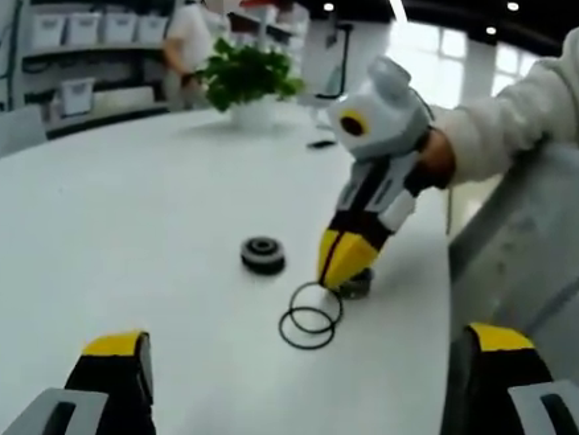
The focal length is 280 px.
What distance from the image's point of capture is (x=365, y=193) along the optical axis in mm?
248

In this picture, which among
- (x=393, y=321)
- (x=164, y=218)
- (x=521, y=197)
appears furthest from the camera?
(x=164, y=218)

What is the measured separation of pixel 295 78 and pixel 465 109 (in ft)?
2.161

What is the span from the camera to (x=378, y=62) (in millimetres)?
202

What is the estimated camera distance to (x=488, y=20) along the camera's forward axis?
2746mm

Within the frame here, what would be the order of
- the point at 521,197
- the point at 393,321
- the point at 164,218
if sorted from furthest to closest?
the point at 164,218
the point at 521,197
the point at 393,321

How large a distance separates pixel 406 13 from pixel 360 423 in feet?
18.852

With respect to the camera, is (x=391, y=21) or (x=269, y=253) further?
(x=391, y=21)

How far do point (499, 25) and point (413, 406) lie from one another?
526.8 cm

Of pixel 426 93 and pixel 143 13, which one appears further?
pixel 426 93

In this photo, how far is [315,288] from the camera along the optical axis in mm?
251

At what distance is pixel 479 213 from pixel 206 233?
345mm

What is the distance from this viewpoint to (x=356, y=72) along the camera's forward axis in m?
4.616

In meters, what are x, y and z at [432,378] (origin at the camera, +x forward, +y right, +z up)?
(0.162, 0.102, -0.120)

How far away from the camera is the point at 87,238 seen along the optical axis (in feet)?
0.898

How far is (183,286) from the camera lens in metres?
0.236

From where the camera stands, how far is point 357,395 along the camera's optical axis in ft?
0.505

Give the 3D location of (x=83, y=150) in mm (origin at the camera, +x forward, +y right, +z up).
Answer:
(611, -573, 176)

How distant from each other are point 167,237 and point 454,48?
549.6 cm

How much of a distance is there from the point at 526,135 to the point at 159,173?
0.572 metres

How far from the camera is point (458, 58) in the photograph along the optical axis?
3755mm

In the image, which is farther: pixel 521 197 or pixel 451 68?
pixel 451 68

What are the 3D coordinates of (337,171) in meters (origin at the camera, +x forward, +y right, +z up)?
(0.565, 0.099, 0.095)
